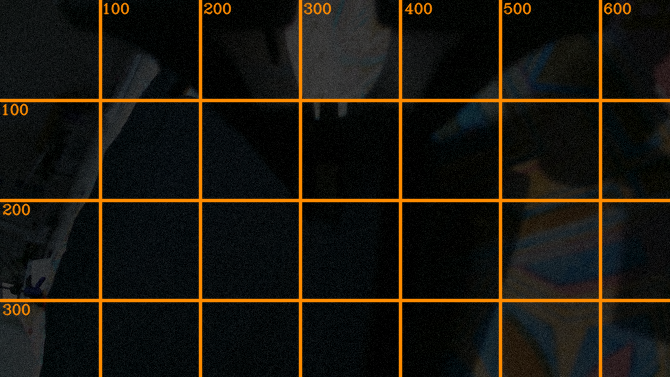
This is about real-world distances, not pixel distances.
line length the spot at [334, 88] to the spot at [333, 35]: 3.9 centimetres
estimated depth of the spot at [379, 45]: 14.0 centimetres
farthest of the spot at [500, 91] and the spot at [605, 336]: The spot at [500, 91]
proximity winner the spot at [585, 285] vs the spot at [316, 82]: The spot at [585, 285]
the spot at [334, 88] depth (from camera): 15.4 centimetres
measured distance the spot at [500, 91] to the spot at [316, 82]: 10.0 centimetres
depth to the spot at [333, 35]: 16.9 centimetres
